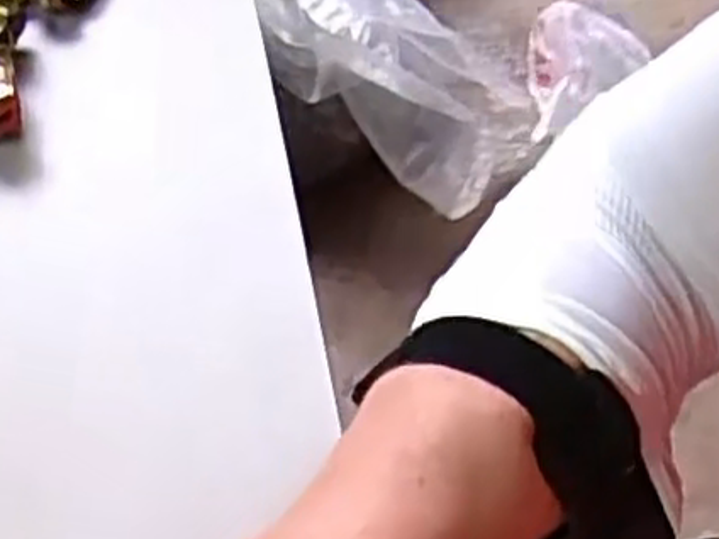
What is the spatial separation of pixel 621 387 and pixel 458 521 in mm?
71

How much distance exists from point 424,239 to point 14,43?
3.693 feet

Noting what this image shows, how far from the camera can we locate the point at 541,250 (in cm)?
34.1

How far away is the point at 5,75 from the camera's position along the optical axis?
2.003ft

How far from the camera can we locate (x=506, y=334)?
12.73 inches

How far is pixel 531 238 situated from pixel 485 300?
2.8 centimetres

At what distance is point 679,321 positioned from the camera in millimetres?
343

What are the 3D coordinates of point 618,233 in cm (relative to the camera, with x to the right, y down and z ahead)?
(7.5, -1.1, 34.7)

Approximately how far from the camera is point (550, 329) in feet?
1.054

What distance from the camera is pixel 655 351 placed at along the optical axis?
338 millimetres

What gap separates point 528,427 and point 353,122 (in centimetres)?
127.0

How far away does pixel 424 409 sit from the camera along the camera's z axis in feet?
0.990

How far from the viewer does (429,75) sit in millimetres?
1476

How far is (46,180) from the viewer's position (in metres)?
0.584

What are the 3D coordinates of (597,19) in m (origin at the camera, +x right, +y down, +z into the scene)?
(0.317, -0.334, 1.601)

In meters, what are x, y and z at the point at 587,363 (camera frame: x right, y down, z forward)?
(0.061, 0.025, 0.322)

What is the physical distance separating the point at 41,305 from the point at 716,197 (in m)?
0.296

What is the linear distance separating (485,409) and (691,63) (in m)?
0.133
